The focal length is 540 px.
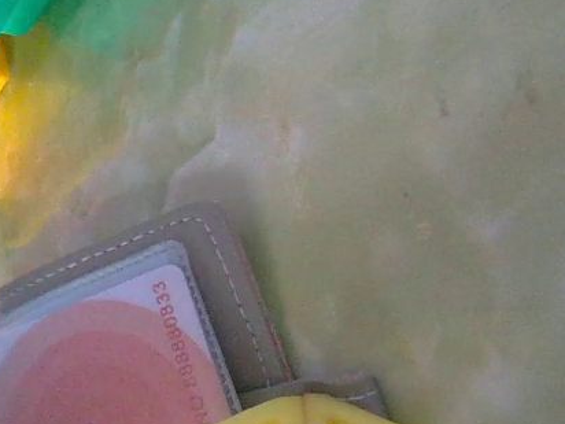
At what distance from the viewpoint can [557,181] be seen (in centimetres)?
6.6

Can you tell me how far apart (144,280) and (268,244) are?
24 millimetres

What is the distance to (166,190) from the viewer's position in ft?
0.404

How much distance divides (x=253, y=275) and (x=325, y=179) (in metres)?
0.025

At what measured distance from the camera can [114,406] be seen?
99 mm

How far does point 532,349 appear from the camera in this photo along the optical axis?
7.0cm

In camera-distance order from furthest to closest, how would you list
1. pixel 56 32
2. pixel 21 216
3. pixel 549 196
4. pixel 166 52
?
pixel 21 216, pixel 56 32, pixel 166 52, pixel 549 196

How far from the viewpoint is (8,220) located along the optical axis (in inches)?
7.43

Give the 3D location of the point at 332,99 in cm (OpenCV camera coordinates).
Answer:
(0.8, -1.9, 8.9)

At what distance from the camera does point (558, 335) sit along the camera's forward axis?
0.068 metres

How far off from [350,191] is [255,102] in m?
0.027

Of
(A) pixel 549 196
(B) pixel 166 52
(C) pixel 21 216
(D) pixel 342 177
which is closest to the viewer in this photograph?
(A) pixel 549 196

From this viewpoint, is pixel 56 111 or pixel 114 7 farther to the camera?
pixel 56 111

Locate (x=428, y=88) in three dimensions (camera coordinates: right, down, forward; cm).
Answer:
(2.1, -1.8, 7.7)

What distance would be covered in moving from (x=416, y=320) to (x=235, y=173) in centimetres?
4.6

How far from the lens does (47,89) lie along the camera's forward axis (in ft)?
0.525

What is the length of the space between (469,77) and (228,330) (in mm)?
61

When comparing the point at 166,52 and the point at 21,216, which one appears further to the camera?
the point at 21,216

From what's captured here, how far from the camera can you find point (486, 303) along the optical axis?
74 mm

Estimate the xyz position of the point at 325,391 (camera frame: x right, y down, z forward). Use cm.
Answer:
(0.8, 3.2, 9.5)

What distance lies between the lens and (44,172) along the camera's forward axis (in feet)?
0.546

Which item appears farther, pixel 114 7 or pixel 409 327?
pixel 114 7

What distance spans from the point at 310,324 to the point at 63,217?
96mm
